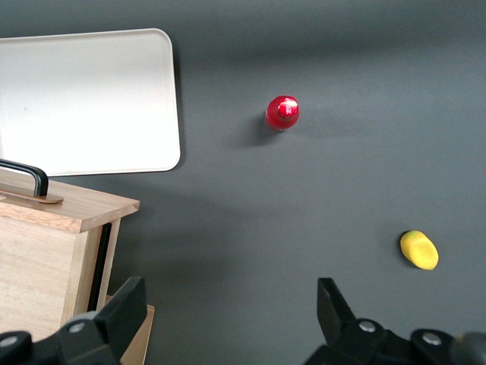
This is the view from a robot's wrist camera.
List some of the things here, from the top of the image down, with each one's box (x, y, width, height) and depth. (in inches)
white tray: [0, 29, 180, 147]; 22.6 in
red bottle: [266, 96, 33, 36]; 16.1 in
wooden box: [0, 170, 139, 171]; 13.8 in
yellow lemon: [400, 230, 39, 40]; 22.2 in

